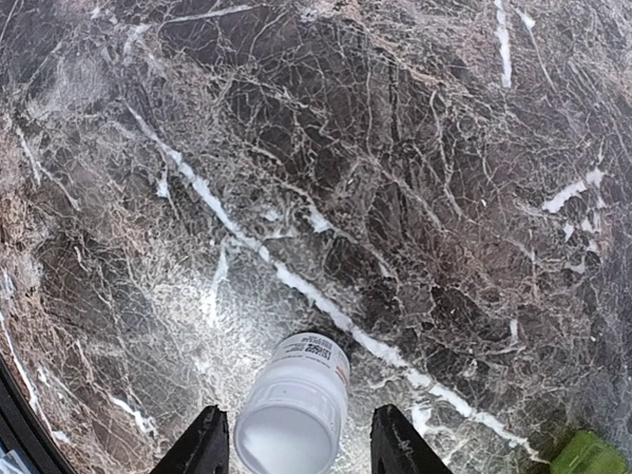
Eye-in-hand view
**Determine whether the spot at pixel (21, 30) is located at a distance greater than 0.1 m from the camera.**
Yes

**Length of the straight line joining the spot at pixel (233, 84) and the spot at pixel (357, 76)?**
0.054 m

**Could you tell me how far apart the spot at pixel (21, 30) and the spot at pixel (84, 37) really are?**
0.078 m

**How much distance separates the camera from the spot at pixel (233, 84)?**
0.146 m

**Between the spot at pixel (553, 441) and the spot at pixel (127, 42), what's the distance?**
0.296 m

**Out of the spot at pixel (84, 37) and the spot at pixel (553, 441), which is closer in?**
The spot at pixel (553, 441)

**How far back from the lens is the spot at pixel (127, 42)?**
0.153 m

